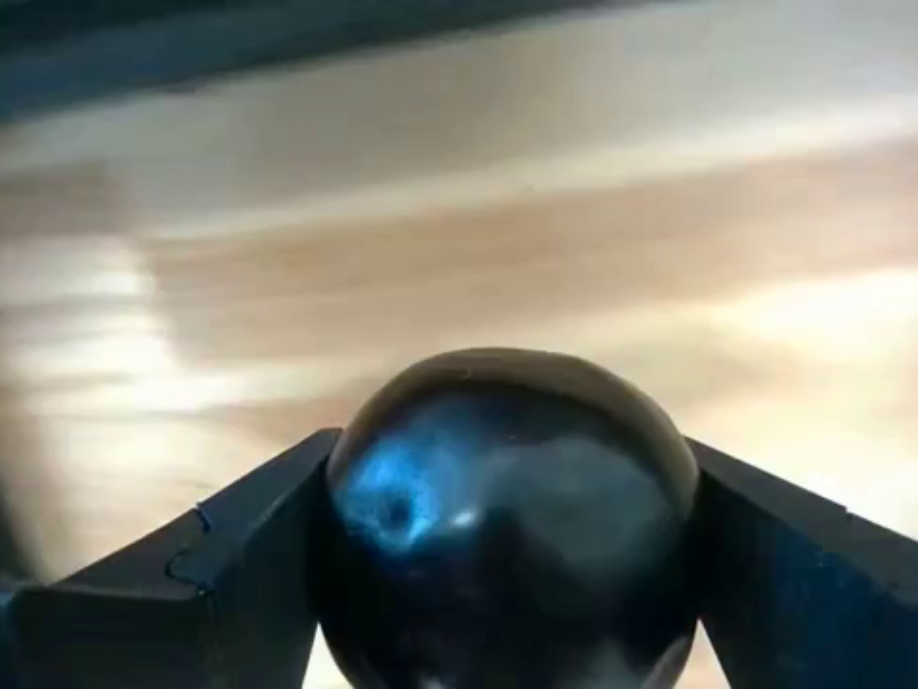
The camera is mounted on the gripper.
[INFO] tool tip to the dark round fruit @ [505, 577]: 38 mm
